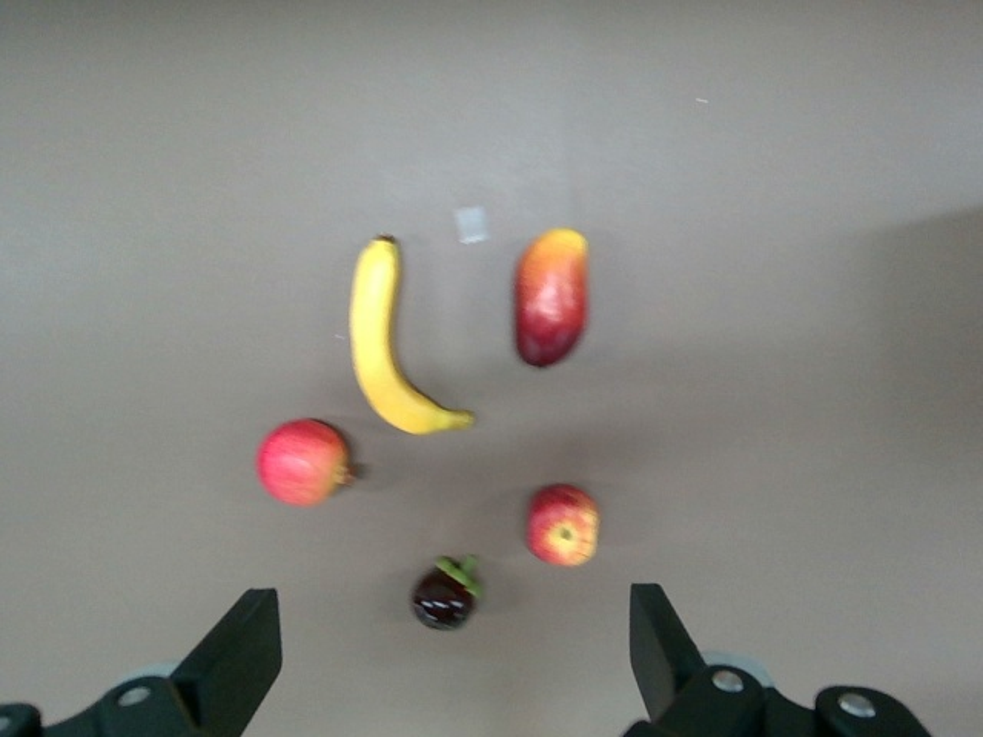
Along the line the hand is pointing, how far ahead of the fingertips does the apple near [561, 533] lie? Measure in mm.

358 mm

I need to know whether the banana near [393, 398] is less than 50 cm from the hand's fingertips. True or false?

True

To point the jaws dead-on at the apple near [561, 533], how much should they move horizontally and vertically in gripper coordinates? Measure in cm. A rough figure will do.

Right: 7 cm, down: 11 cm

